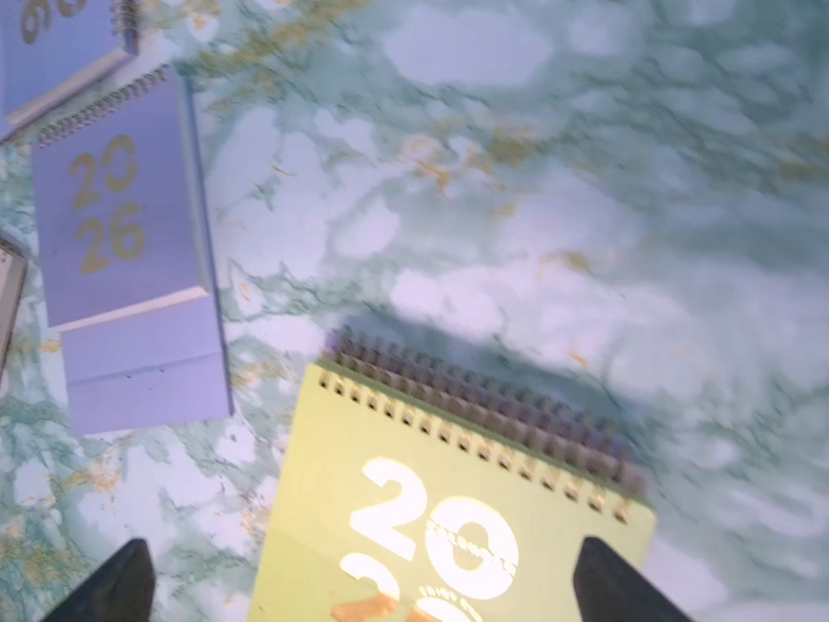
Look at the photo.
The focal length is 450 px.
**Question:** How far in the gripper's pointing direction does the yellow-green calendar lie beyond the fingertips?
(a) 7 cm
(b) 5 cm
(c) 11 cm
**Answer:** (a)

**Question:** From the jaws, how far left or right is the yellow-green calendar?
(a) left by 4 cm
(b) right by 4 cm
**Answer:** (b)

